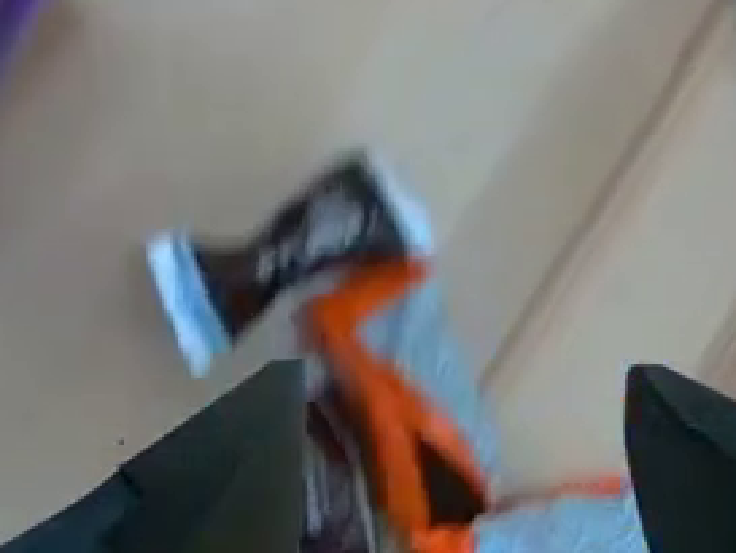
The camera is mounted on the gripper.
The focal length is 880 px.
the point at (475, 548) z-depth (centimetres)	21.9
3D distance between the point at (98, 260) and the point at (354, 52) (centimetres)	8.8
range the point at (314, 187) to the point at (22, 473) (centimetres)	9.9
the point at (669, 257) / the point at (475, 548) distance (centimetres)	10.7
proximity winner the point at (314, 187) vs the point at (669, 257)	point at (314, 187)
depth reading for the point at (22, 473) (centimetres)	21.2
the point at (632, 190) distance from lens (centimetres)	26.0
